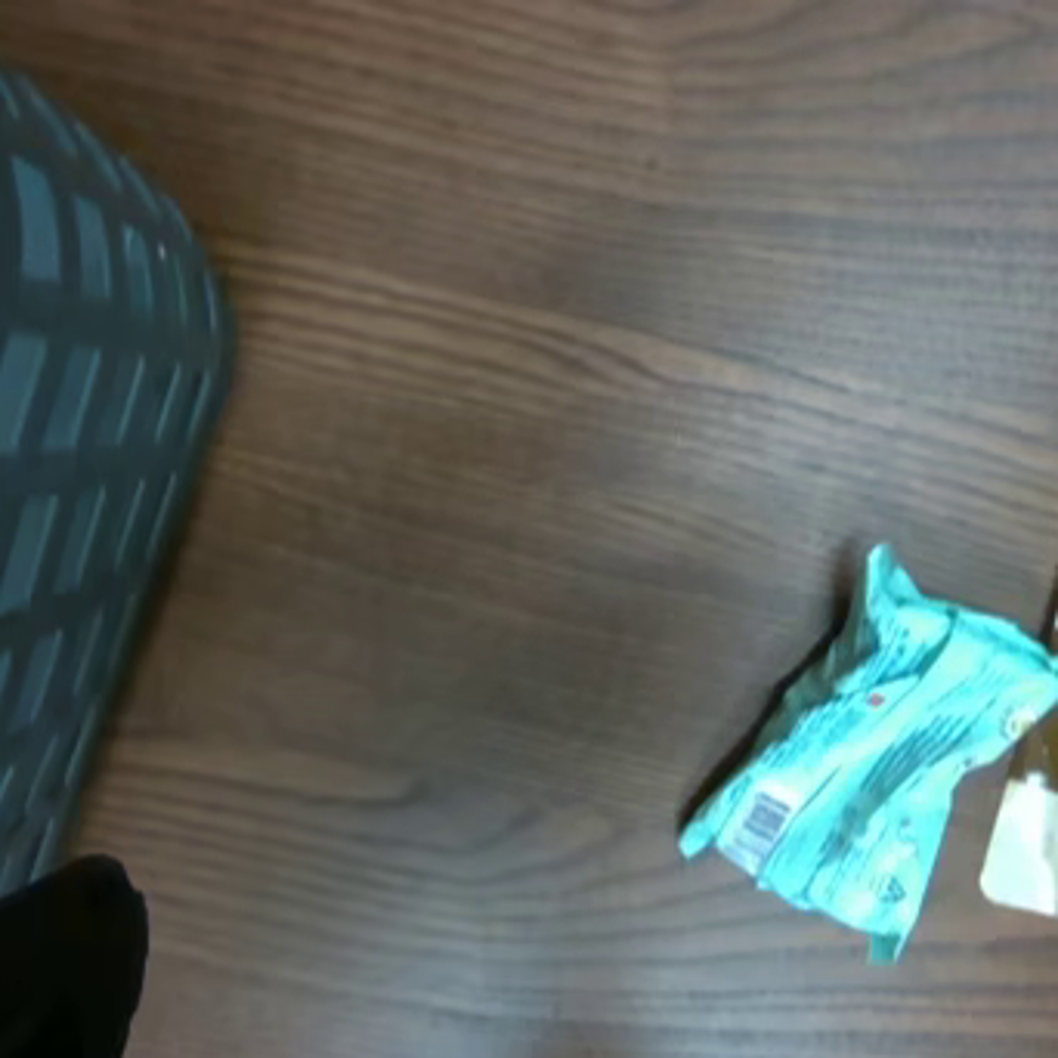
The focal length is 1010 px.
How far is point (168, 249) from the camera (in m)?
0.249
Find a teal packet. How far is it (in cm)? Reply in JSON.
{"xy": [932, 685], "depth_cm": 30.8}
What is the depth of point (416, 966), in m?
0.351
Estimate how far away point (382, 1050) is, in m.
0.355
